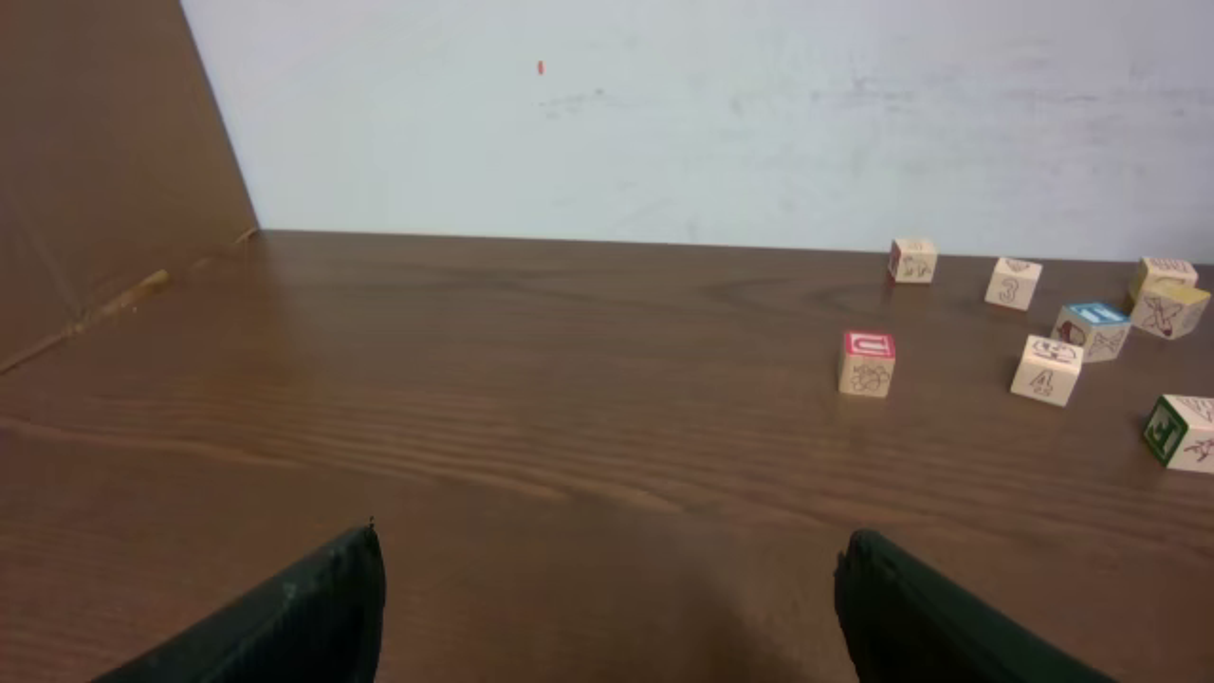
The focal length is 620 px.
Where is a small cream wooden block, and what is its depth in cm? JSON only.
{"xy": [1051, 359], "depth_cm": 37.0}
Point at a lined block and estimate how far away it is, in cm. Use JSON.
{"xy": [1017, 274], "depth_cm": 47.2}
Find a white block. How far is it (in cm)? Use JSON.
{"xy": [913, 253], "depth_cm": 51.0}
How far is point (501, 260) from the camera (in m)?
0.593
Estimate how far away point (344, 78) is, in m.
0.579
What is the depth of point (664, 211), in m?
0.595
